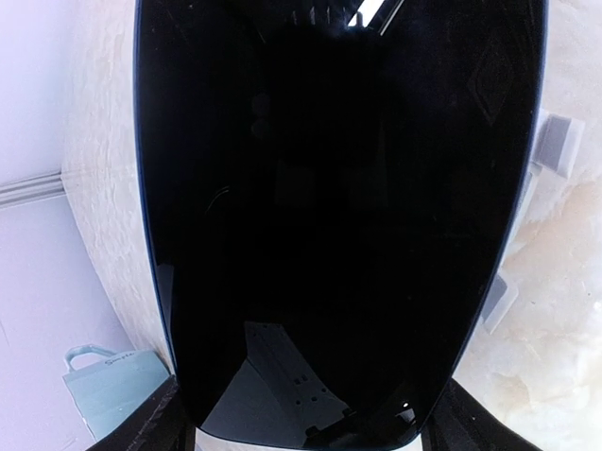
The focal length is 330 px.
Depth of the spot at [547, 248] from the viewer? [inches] I'd say 3.4 in.
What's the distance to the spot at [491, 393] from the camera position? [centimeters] 10.7 cm.
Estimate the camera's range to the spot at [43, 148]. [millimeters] Its depth is about 470 mm.
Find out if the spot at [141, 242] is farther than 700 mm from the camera no
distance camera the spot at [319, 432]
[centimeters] It's 8.1 cm away.
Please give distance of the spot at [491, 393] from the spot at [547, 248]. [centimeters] Roughly 6.4 cm.
